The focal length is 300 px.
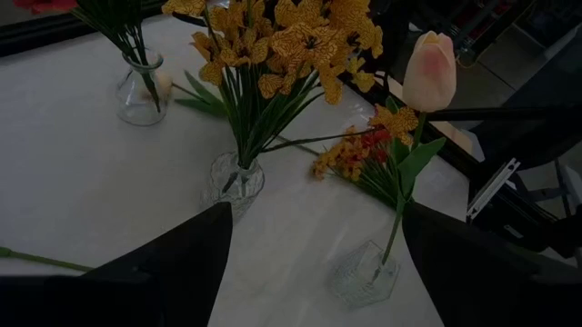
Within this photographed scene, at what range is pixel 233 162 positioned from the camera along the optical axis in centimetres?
29.5

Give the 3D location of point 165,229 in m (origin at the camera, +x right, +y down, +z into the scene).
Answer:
(-0.153, 0.076, 0.349)

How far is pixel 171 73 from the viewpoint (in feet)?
1.61

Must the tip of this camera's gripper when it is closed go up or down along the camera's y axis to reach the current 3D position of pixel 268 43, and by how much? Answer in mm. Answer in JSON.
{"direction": "up", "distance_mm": 91}

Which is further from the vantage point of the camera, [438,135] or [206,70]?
[438,135]

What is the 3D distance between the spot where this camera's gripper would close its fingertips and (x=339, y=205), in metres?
0.38

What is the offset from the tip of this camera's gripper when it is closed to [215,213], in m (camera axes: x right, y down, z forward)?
(-0.035, -0.004, -0.016)

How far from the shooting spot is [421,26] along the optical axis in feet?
8.90

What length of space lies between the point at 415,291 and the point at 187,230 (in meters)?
0.47

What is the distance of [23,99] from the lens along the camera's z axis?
0.36 m

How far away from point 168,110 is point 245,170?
9.00 inches

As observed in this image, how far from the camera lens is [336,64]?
0.18 meters

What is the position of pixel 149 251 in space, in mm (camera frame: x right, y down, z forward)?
(-33, 20, 67)

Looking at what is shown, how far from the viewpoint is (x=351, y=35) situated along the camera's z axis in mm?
189

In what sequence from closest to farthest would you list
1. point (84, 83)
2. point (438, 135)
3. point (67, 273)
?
point (67, 273), point (84, 83), point (438, 135)

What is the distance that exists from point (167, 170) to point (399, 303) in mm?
381

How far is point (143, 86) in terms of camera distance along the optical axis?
369 millimetres

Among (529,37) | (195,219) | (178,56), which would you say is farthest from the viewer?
(529,37)

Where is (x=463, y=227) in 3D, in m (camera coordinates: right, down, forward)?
(0.048, 0.017, 0.083)

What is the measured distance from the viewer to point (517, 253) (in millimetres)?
66

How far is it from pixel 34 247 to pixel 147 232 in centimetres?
10.2

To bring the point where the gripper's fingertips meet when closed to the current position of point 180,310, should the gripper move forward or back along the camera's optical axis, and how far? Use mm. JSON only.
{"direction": "back", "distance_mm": 41}

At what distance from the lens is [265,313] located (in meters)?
0.34

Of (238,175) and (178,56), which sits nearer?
(238,175)

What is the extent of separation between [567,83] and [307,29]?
117.6 cm

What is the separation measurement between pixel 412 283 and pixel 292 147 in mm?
292

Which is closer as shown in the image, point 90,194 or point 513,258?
point 513,258
